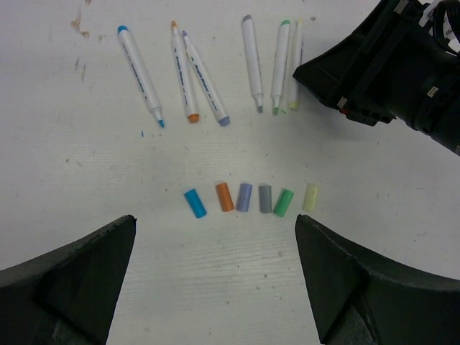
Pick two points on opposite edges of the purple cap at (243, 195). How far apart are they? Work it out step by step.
Actual span ≈ 3.0 cm
Edges: (241, 210), (246, 183)
Apparent span = √((246 - 241)² + (210 - 183)²) = 27 px
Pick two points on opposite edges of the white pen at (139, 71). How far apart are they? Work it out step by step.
Actual span ≈ 11.3 cm
Edges: (121, 26), (162, 127)
Apparent span = √((162 - 121)² + (127 - 26)²) = 109 px
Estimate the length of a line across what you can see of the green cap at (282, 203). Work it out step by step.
Actual span ≈ 3.0 cm
Edges: (277, 214), (289, 190)
Apparent span = √((289 - 277)² + (214 - 190)²) = 27 px
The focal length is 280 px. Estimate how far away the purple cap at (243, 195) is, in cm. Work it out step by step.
Depth = focal length · actual span / apparent span = 280 · 3.0 / 27 = 31.1 cm
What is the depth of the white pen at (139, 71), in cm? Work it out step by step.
Depth = focal length · actual span / apparent span = 280 · 11.3 / 109 = 29.0 cm
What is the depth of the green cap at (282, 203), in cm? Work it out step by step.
Depth = focal length · actual span / apparent span = 280 · 3.0 / 27 = 31.1 cm
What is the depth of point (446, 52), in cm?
20.7
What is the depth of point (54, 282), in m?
0.078
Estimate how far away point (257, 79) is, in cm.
31.4
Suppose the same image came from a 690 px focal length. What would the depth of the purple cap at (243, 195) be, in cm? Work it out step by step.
Depth = focal length · actual span / apparent span = 690 · 3.0 / 27 = 76.7 cm
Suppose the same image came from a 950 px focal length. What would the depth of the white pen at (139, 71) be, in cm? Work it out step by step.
Depth = focal length · actual span / apparent span = 950 · 11.3 / 109 = 98.5 cm
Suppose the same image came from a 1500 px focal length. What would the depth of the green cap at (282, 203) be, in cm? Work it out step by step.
Depth = focal length · actual span / apparent span = 1500 · 3.0 / 27 = 166.7 cm
